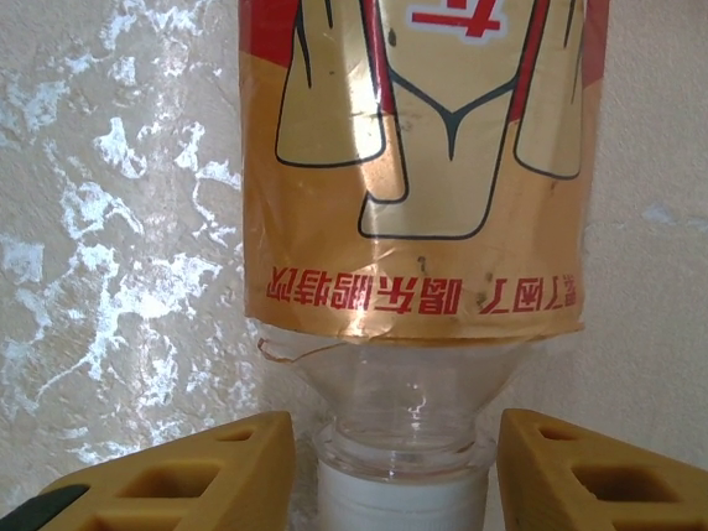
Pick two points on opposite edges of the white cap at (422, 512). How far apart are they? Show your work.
Physical size ≈ 2.7 cm
Endpoints: (319, 508), (482, 515)
Apparent size = √((482 − 319)² + (515 − 508)²) = 163 px
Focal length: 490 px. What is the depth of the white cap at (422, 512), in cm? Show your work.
Distance = focal length × physical size ÷ apparent size = 490 × 2.7 ÷ 163 = 8.1 cm
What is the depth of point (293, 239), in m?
0.067
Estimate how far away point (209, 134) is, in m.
0.114
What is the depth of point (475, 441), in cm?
8.0
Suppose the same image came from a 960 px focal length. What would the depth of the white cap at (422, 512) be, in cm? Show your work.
Distance = focal length × physical size ÷ apparent size = 960 × 2.7 ÷ 163 = 15.9 cm
